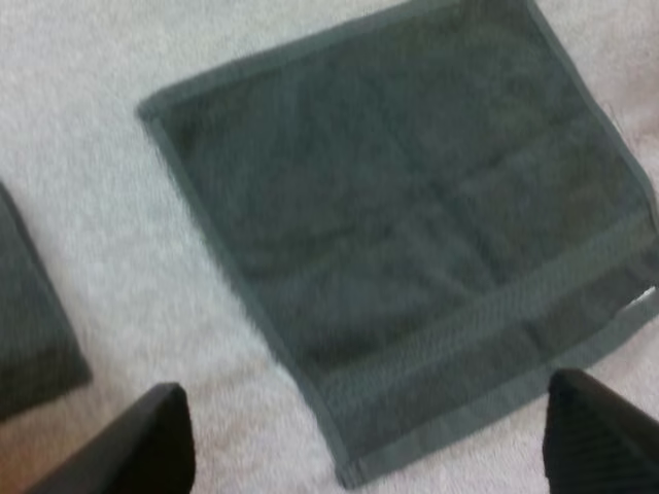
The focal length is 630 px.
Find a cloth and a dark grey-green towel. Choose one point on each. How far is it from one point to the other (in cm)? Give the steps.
Cloth: at (154, 311), depth ≈ 35.5 cm
Dark grey-green towel: at (422, 205), depth ≈ 41.3 cm
Difference in the image plane ≈ 17.1 cm
Depth difference = 41.3 - 35.5 = 5.8 cm
Distance = √(difference in the image plane² + depth difference²) = √(17.1² + 5.8²) = 18.1 cm
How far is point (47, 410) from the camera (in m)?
0.329
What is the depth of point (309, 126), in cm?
41.2
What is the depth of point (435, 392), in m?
0.379
